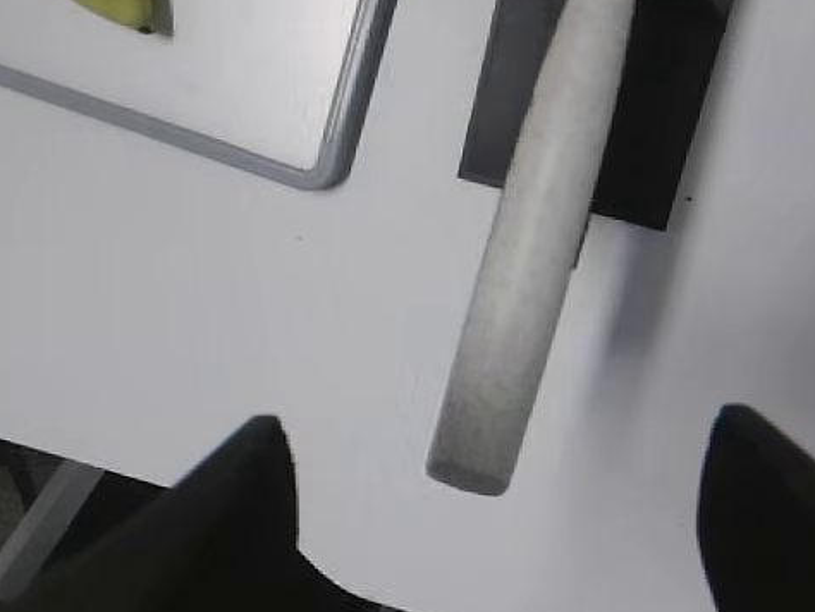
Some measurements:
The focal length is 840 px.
How far must the end effector travel sideways and vertically to aim directly at the handle (mm)? Use signs: + is right and up.
Answer: 9, 20
Depth of the handle from the viewer (mm)?
Answer: 164
